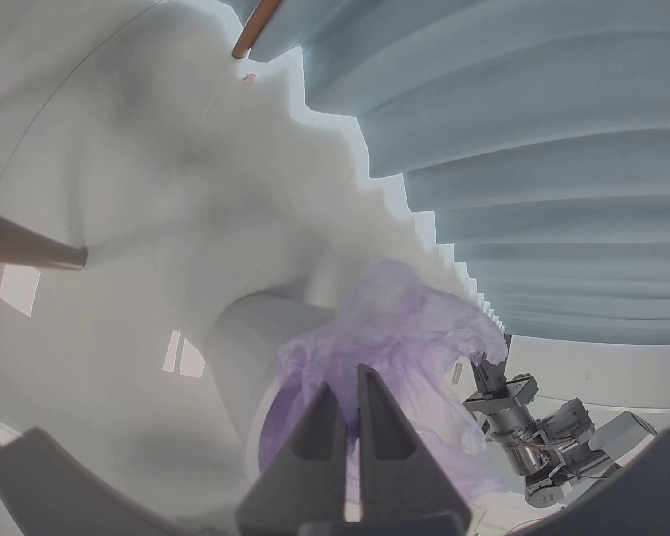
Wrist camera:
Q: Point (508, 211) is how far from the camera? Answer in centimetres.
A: 53.6 centimetres
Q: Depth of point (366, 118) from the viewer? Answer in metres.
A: 0.458 metres
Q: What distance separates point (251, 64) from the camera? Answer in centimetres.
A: 32.6 centimetres
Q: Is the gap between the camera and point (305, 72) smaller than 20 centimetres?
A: Nope
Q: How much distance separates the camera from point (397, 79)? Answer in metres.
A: 0.314 metres
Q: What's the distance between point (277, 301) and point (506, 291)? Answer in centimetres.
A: 118.6 centimetres
